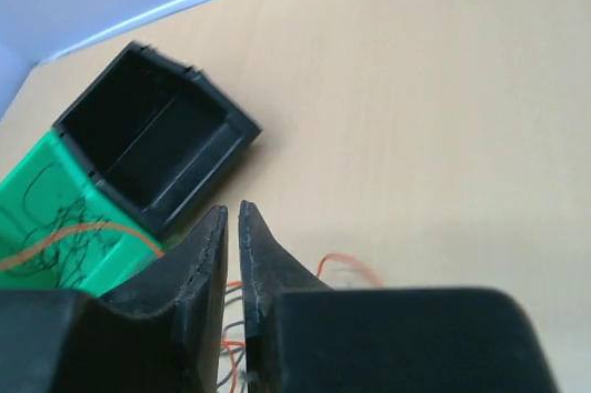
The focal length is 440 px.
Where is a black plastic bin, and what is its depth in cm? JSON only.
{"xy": [151, 130], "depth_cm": 47.4}
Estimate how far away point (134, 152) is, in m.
0.468
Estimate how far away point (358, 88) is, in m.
0.355
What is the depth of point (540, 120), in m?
0.262
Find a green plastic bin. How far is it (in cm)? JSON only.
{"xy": [48, 194], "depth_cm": 43.8}
